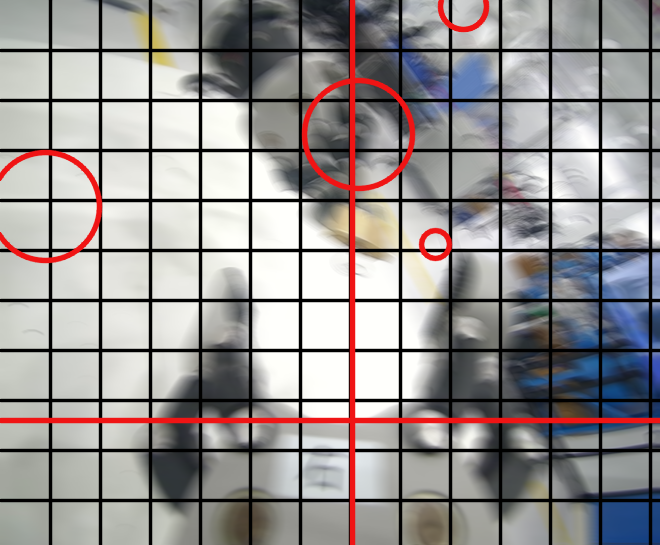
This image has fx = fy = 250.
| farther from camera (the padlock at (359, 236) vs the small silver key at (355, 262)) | the small silver key |
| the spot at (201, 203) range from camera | 0.33 metres |
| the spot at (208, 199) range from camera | 0.34 metres |
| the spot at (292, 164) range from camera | 0.19 metres |
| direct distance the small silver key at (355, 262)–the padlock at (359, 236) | 0.31 metres |
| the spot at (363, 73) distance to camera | 2.91 metres |
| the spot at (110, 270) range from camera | 0.24 metres |
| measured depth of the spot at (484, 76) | 5.82 metres |
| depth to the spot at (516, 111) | 2.64 metres |
